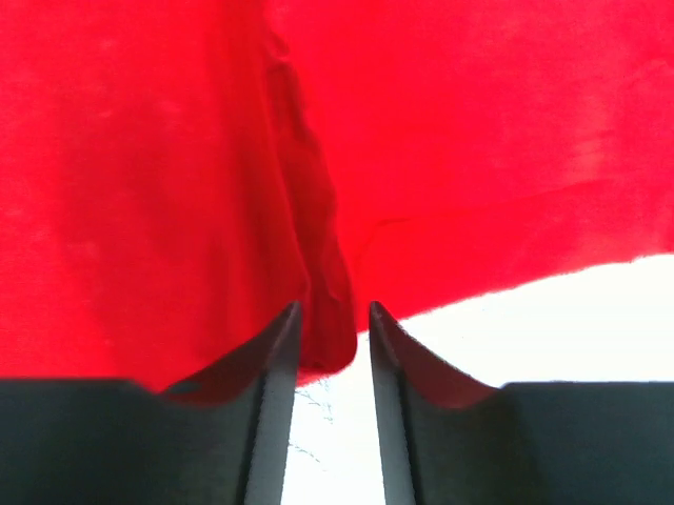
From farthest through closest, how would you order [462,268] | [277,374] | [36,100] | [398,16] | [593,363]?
1. [593,363]
2. [462,268]
3. [398,16]
4. [36,100]
5. [277,374]

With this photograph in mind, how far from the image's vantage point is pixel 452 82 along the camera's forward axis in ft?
0.599

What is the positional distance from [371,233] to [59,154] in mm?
122

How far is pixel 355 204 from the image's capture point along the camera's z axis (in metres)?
0.178

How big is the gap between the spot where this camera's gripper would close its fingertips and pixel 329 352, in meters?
0.029

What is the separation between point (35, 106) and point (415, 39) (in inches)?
5.71

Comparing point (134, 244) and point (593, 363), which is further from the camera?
point (593, 363)

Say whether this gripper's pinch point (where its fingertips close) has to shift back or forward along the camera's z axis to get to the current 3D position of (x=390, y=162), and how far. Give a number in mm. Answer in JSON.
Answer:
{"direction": "forward", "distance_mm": 32}

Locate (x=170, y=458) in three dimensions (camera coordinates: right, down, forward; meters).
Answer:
(-0.018, 0.022, 0.045)

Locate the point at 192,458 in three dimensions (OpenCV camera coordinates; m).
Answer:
(-0.018, 0.025, 0.051)

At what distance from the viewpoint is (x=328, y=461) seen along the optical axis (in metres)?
0.216

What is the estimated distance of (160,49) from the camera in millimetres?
145

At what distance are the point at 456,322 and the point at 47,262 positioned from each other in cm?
18.7

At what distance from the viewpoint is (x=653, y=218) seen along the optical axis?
0.229 m

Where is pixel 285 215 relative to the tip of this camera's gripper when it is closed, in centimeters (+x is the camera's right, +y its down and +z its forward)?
(-1.9, -3.6, 1.4)

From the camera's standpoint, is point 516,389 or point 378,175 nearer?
point 516,389

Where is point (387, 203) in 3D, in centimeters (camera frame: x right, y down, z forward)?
(2.2, -2.4, 18.4)

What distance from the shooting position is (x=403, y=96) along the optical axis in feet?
0.581

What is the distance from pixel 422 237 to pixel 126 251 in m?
0.124

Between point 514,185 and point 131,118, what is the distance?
17.0cm

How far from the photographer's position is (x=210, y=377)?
0.268ft

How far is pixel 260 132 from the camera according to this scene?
0.158 meters

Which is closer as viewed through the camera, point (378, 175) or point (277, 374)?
point (277, 374)

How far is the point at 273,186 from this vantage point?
162mm

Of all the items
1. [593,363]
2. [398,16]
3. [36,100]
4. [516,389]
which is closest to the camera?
[516,389]

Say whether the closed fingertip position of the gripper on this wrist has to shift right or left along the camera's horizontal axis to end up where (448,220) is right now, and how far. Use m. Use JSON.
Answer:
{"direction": "right", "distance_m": 0.053}
